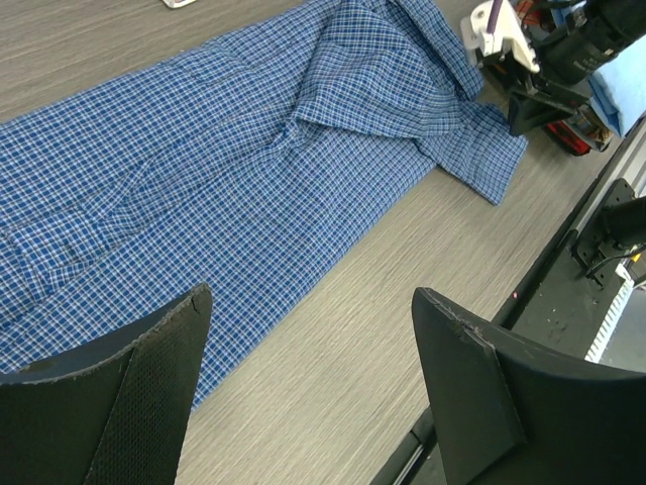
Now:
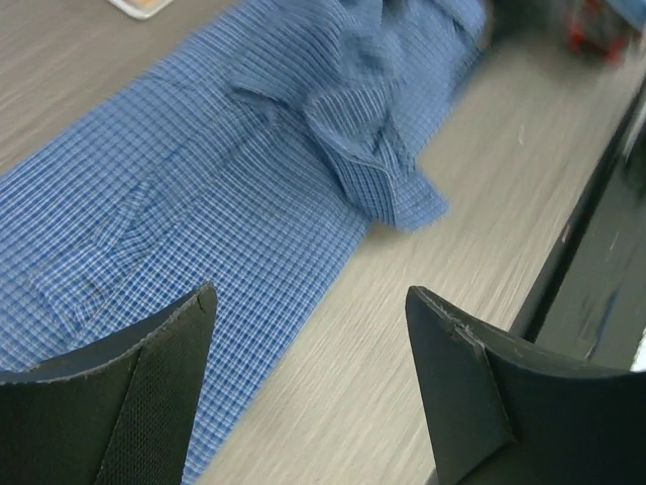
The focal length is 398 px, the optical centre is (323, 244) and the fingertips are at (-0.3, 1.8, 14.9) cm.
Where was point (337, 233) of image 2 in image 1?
[321, 249]
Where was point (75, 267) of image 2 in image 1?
[59, 230]
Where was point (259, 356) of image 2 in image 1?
[225, 353]
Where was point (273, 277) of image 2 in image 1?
[252, 279]
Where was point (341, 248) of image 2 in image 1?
[322, 264]
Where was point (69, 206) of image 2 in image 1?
[65, 169]
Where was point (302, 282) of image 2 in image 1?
[279, 289]
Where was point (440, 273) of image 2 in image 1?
[404, 306]
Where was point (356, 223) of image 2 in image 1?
[340, 243]
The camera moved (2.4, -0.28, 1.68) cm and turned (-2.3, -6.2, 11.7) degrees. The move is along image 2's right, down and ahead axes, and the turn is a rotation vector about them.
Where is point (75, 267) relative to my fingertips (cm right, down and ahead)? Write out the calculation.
In image 1: (59, 230)
Lens distortion: small
With the camera's turn undone = (59, 230) rotated by (2.3, 6.2, -11.7) degrees = (118, 262)
Disparity in x = 118 − 75 = 43 px
Pixels from centre = 118 − 323 = -205 px
Depth = (focal length × move right − pixels from centre × move ahead) / disparity = (398 × 2.4 − (-205) × 1.68) / 43 = (955.2 − (-344.4)) / 43 = 1299.6 / 43 = 30.2 cm
Right of the camera ≈ -19.1 cm
Down from the camera ≈ 1.7 cm
From the fingertips = (right, down, depth) − fingertips = (-19.1, 1.7, 30.2) − (-0.3, 1.8, 14.9) = (-18.8, -0.1, 15.3) cm
Is that point where the fingertips would close? no
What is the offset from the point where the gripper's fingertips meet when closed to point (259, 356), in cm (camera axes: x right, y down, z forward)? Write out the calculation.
In image 1: (225, 353)
Lens distortion: small
With the camera's turn undone = (225, 353) rotated by (2.3, 6.2, -11.7) degrees = (292, 347)
Disparity in x = 292 − 259 = 33 px
Pixels from centre = 292 − 323 = -31 px
Depth = (focal length × move right − pixels from centre × move ahead) / disparity = (398 × 2.4 − (-31) × 1.68) / 33 = (955.2 − (-52.08)) / 33 = 1007.28 / 33 = 30.5 cm
Right of the camera = (x − centre x) × depth / focal length = (259 − 323) × 30.5 / 398 = -4.9 cm
Down from the camera = (y − centre y) × depth / focal length = (356 − 244) × 30.5 / 398 = 8.6 cm
From the fingertips = (right, down, depth) − fingertips = (-4.9, 8.6, 30.5) − (-0.3, 1.8, 14.9) = (-4.6, 6.8, 15.6) cm
Is that point where the fingertips would close? no
